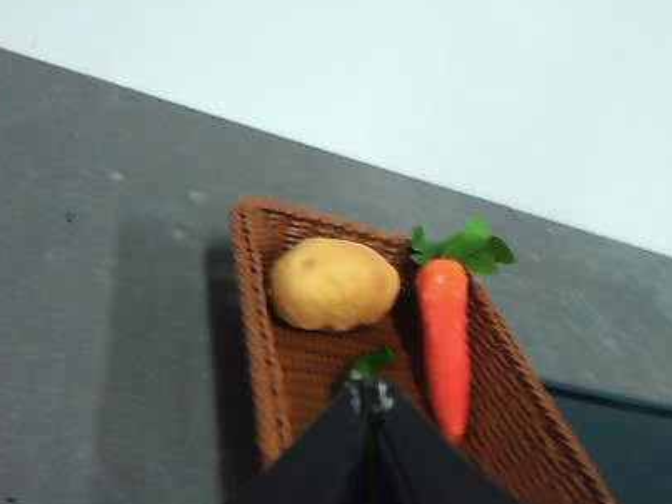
- Can you tell how far the point at (527, 261) is from the camera (cm)? A rough figure will do.
- 82 centimeters
- I'd like to know which is nearer the camera: the basket seen at (327, 367) or the point at (537, 144).
- the basket seen at (327, 367)
- Straight-line distance, the basket seen at (327, 367) to the point at (537, 105) (cm)? A rough figure will do.
- 52 centimeters
- What's the range from the camera to the point at (47, 162) (cm)? A rough figure will do.
- 57 centimeters
